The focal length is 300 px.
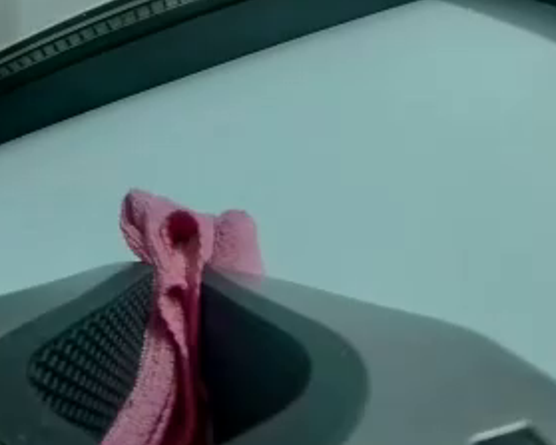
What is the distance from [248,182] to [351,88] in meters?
0.112

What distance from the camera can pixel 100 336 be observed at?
0.257 feet

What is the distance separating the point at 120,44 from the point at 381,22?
0.270m

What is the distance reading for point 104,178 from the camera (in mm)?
191

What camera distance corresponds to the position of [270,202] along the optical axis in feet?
0.539

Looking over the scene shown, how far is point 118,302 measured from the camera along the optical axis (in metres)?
0.086

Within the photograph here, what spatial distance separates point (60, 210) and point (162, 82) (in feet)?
0.543

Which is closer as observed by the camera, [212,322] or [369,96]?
[212,322]

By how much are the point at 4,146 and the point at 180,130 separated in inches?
8.83

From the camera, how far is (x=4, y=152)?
229mm

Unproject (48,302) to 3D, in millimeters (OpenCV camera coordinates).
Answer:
(-59, 26, 69)

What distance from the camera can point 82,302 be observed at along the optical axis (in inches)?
2.94

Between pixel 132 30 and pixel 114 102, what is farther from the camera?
pixel 114 102

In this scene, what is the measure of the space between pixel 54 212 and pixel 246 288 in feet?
0.527

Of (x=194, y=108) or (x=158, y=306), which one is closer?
(x=158, y=306)

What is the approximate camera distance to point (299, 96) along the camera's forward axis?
0.219m

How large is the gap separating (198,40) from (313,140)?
0.528ft

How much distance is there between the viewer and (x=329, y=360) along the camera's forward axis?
68 mm

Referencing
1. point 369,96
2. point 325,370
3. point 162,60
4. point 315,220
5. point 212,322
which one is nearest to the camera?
point 325,370

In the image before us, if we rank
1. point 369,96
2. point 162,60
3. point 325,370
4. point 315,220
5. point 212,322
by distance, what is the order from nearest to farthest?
point 325,370
point 212,322
point 315,220
point 369,96
point 162,60

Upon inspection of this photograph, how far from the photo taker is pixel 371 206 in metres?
0.156

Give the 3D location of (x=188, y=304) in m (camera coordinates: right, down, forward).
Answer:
(-0.031, 0.031, 0.110)

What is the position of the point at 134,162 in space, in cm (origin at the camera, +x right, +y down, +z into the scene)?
(-10.2, -3.9, 19.7)
